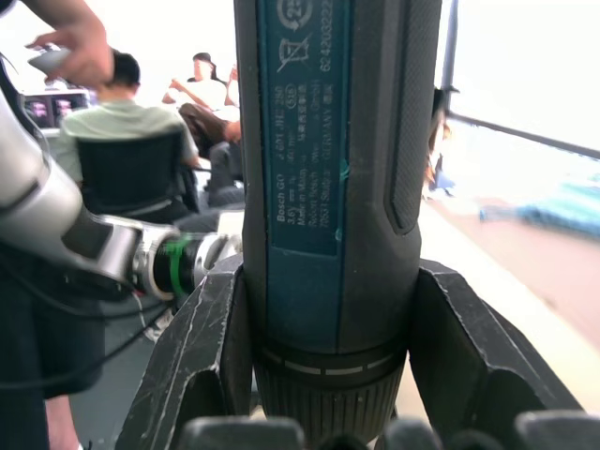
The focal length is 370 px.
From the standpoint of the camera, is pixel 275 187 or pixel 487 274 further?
pixel 487 274

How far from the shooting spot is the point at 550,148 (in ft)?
3.165

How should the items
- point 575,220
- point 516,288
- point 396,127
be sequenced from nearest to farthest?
1. point 396,127
2. point 516,288
3. point 575,220

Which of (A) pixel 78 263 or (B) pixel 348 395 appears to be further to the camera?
(A) pixel 78 263

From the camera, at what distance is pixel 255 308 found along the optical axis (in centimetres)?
7.6

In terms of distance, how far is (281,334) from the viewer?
2.96 inches

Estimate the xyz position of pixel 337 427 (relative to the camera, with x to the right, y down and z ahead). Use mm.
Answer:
(9, 47, 83)

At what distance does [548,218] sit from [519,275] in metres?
0.195

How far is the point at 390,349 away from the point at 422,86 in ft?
0.172

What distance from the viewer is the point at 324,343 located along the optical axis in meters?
0.073

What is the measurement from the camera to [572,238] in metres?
0.563

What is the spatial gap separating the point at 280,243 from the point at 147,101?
137.8cm

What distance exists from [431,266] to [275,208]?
0.038m

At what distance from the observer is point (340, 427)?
0.083 metres

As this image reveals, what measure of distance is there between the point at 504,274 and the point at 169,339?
0.498 meters

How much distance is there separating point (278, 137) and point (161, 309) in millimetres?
307

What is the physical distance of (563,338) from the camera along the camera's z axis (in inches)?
14.11

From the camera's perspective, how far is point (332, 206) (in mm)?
62

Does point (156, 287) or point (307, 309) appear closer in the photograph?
point (307, 309)

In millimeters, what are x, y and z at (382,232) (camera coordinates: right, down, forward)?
(14, 2, 65)

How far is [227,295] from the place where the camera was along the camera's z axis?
0.070m

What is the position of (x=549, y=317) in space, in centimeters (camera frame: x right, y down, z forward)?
(26.7, 10.3, 38.9)

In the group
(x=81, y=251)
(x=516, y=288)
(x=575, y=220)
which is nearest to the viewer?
(x=81, y=251)
